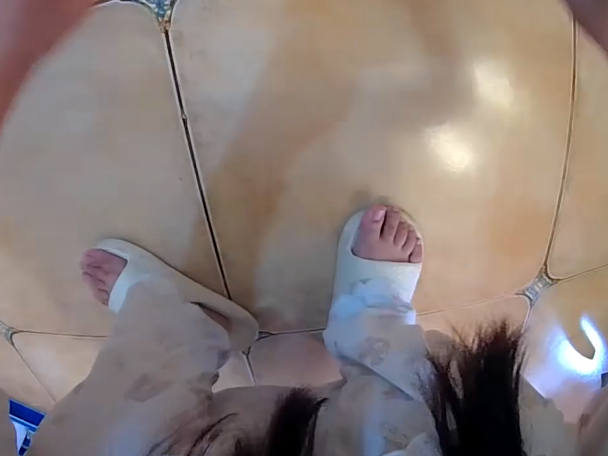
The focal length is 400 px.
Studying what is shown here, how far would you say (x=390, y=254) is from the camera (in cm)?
49.3

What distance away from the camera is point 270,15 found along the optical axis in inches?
14.69

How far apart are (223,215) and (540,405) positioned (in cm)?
41.5

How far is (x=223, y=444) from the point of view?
192mm

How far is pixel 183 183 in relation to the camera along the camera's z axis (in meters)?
0.481

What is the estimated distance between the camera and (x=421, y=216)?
0.517m

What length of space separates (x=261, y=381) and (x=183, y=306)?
10.60 inches

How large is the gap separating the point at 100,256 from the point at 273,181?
10.06 inches

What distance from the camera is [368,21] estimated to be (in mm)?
385

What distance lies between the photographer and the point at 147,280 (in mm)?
469

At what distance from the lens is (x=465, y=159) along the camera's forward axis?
484 mm

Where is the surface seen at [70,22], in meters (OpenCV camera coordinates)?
(-0.121, -0.104, 0.162)

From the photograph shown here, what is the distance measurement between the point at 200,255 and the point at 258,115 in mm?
211

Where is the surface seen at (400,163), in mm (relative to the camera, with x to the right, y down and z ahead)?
(121, -78, 483)

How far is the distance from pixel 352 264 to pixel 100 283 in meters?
0.342

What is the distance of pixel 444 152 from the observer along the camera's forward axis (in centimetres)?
47.8

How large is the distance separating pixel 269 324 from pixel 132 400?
0.329 meters

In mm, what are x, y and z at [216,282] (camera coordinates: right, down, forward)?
(-122, 79, 558)
